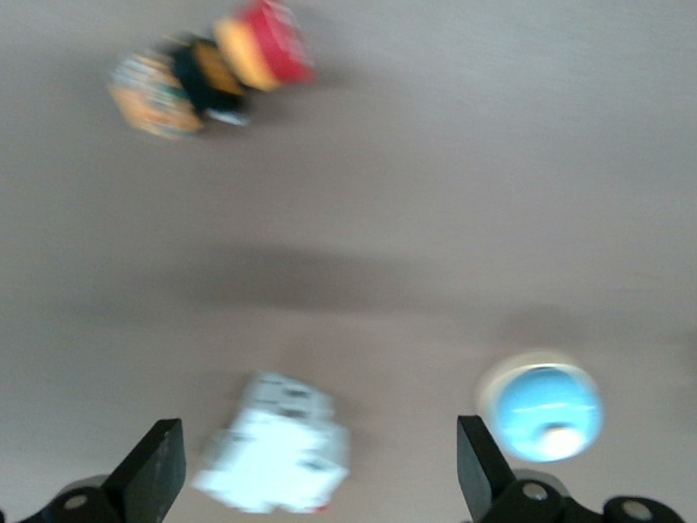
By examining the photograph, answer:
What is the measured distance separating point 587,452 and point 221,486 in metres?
0.233

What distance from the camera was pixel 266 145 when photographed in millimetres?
231

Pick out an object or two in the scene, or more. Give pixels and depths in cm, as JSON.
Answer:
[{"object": "bell", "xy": [542, 406], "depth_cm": 24.9}]

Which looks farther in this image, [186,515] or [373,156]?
[186,515]

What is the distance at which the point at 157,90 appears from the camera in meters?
0.197

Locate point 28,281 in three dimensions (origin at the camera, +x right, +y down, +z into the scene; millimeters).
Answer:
(-186, 11, 267)

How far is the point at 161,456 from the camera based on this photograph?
132 mm

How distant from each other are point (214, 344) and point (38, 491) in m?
0.191

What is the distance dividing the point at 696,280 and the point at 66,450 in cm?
40.7

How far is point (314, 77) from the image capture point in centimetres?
21.8

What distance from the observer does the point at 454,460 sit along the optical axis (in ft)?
1.009

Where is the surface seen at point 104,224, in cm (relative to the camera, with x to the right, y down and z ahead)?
(-13.3, -2.0, 25.2)

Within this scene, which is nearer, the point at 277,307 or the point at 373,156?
the point at 373,156

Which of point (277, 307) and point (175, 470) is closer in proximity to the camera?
point (175, 470)

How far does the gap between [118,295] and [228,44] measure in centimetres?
15.9

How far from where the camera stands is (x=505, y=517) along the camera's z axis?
3.75 inches

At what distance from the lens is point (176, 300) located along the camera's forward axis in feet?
0.880

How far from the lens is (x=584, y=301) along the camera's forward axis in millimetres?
258
